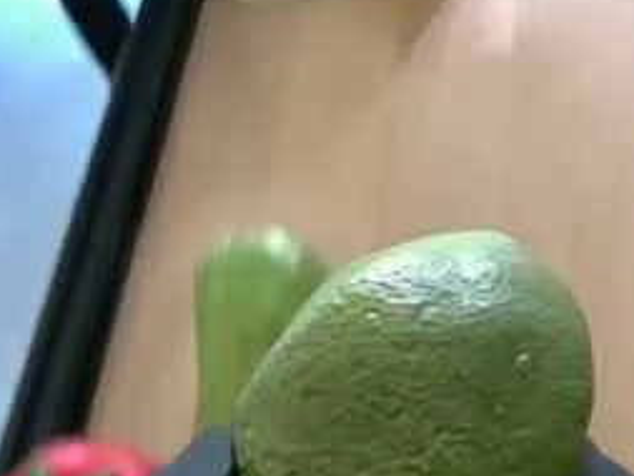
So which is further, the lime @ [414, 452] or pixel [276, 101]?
pixel [276, 101]
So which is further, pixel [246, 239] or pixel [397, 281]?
pixel [246, 239]
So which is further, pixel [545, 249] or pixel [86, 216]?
pixel [86, 216]
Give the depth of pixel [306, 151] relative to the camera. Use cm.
33.2 centimeters
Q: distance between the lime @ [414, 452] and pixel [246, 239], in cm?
18.7 centimeters
